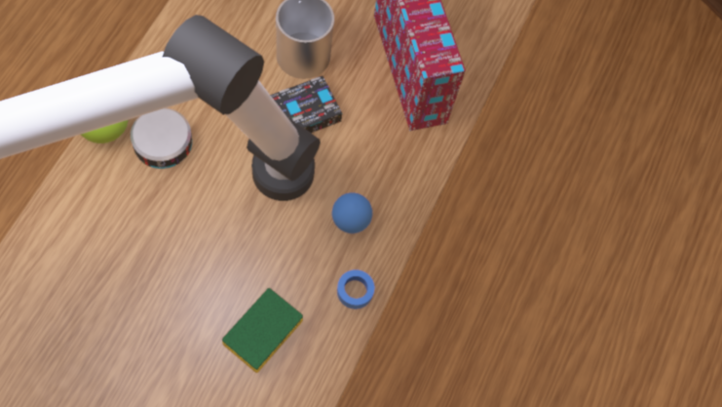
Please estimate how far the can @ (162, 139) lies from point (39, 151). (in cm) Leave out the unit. 94
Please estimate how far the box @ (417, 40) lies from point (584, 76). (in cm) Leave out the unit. 116
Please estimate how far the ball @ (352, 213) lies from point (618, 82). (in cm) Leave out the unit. 128
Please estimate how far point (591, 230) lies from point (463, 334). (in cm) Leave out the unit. 40
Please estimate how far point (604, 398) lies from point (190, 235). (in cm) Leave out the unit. 110
